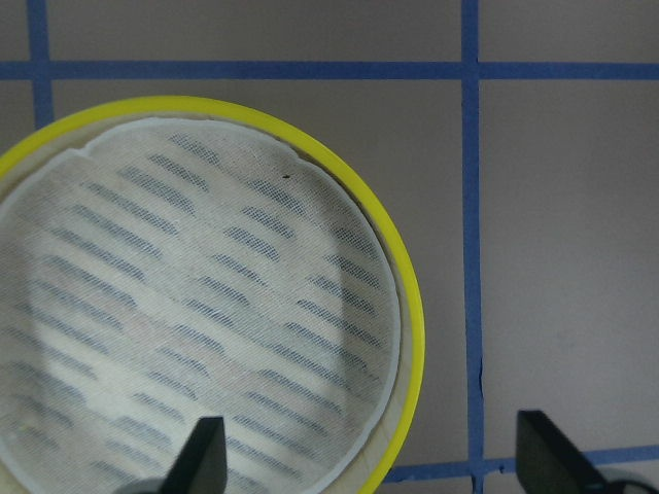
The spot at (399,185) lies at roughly 0.271 meters from the camera.
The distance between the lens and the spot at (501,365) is 0.287 meters.
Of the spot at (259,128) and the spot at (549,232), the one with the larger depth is the spot at (549,232).
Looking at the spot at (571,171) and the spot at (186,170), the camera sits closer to the spot at (186,170).
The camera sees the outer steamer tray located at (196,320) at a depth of 0.246 meters.
